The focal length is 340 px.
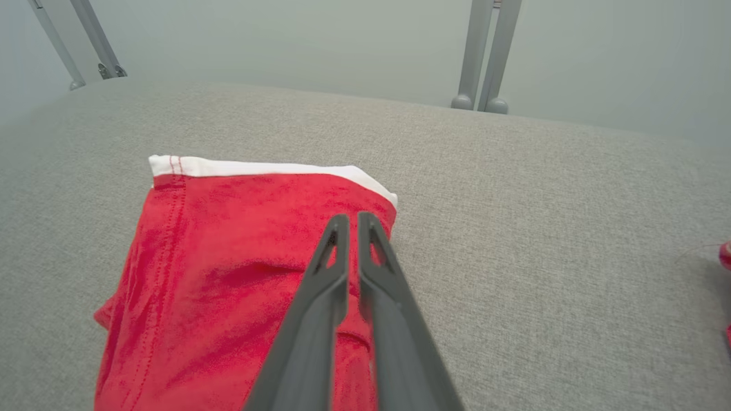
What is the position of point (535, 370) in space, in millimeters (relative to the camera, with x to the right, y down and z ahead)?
(90, 88, 188)

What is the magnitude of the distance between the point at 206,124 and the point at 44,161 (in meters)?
0.183

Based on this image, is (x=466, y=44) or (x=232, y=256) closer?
(x=232, y=256)

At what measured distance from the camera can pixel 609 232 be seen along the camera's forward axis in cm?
25.3

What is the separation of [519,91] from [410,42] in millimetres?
228

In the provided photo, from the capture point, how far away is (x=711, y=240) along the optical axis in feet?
0.812

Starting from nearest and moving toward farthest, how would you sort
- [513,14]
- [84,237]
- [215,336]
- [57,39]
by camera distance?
[215,336] → [84,237] → [513,14] → [57,39]

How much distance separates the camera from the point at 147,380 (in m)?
0.153

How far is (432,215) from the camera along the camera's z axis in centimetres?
26.6

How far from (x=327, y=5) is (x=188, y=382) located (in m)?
0.703

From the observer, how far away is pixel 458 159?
32.1cm

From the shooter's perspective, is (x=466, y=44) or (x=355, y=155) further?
(x=466, y=44)

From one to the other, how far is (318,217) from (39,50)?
105.6 centimetres

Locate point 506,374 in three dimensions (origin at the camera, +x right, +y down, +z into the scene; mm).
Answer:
(75, 90, 187)

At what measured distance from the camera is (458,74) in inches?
26.73

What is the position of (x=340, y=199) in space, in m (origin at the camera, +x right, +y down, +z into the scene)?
(-0.013, -0.003, 0.185)

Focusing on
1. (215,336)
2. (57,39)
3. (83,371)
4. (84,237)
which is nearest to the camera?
(215,336)

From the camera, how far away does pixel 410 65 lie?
0.698m

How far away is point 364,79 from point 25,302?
2.214ft

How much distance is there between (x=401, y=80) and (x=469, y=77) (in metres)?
0.135

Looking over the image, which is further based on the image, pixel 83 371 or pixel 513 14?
pixel 513 14

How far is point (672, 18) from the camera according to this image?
0.514 m

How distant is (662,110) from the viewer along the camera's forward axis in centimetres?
60.0
